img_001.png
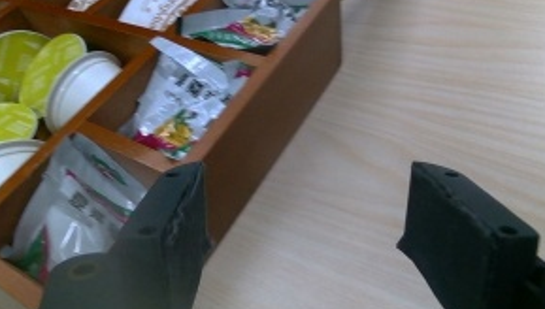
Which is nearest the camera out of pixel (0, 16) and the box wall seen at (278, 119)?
the box wall seen at (278, 119)

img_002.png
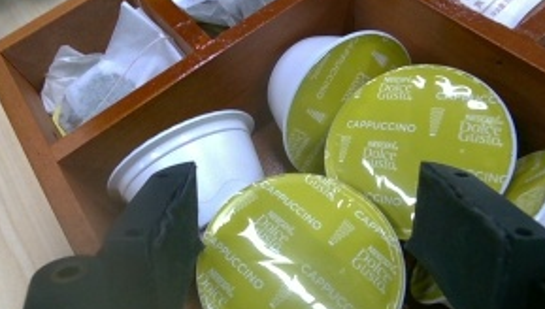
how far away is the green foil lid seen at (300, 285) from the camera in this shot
about 0.101 m

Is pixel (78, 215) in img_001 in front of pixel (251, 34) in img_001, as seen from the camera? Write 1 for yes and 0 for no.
1

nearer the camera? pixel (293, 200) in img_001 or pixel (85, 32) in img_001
pixel (293, 200) in img_001

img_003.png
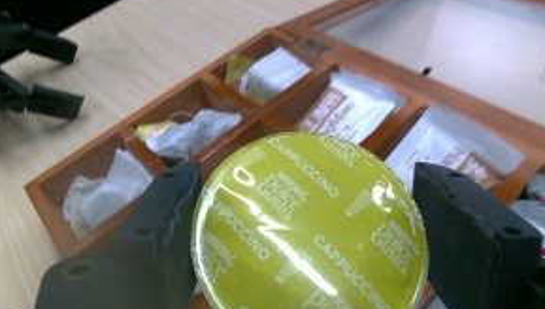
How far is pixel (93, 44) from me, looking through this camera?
about 0.442 m

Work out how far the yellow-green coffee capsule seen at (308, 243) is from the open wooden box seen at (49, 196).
about 0.209 m

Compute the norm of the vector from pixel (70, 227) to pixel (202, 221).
about 0.178 m

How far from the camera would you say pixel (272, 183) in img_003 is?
about 0.088 m

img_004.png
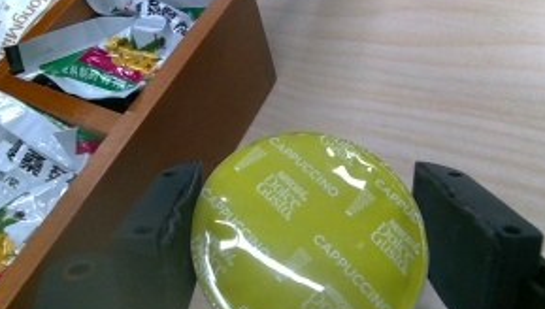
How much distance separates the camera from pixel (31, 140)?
about 0.125 m

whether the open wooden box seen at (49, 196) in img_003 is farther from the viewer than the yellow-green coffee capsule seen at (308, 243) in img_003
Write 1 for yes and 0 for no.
1

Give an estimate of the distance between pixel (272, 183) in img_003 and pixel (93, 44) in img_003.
about 0.422 m

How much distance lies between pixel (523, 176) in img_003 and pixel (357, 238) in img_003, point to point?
about 0.134 m

